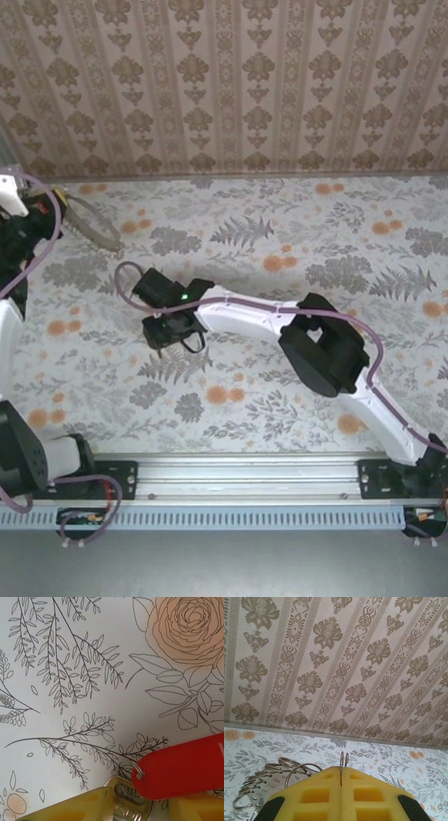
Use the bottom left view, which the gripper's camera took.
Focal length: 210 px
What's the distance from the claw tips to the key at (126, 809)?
Roughly 1.1 centimeters
